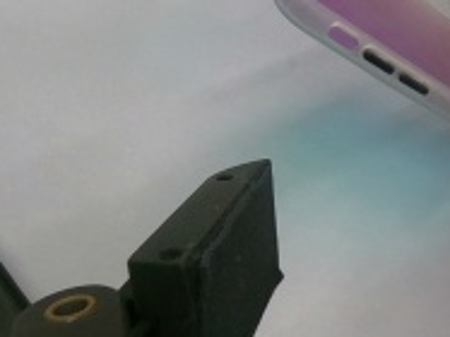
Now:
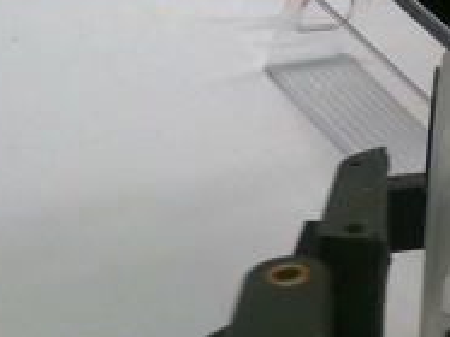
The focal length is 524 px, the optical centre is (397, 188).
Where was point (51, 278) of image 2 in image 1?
[203, 0]
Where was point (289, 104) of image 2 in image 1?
out of view
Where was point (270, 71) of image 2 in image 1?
out of view
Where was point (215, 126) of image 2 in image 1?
out of view
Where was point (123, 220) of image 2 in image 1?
out of view
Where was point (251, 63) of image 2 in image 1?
out of view
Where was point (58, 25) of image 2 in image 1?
out of view
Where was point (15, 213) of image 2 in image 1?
out of view
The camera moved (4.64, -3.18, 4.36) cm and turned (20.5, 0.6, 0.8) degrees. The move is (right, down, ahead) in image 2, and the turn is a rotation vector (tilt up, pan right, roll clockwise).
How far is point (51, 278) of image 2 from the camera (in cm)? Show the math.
Match in image 1: (203, 0)
Lens distortion: small
Corrected for the turn = (203, 0) rotated by (-20.5, -0.6, -0.8) degrees = (207, 197)
Parallax in x = 207 - 51 = 156 px
Pixels from centre = 207 - 397 = -190 px
Depth = (focal length × move right - pixels from centre × move ahead) / parallax = (524 × 4.64 - (-190) × 4.36) / 156 = (2431.36 - (-828.4)) / 156 = 3259.76 / 156 = 20.9 cm
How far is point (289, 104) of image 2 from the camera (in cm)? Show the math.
Match in image 1: out of view, so can't triangulate
Depth ≈ 35.4 cm
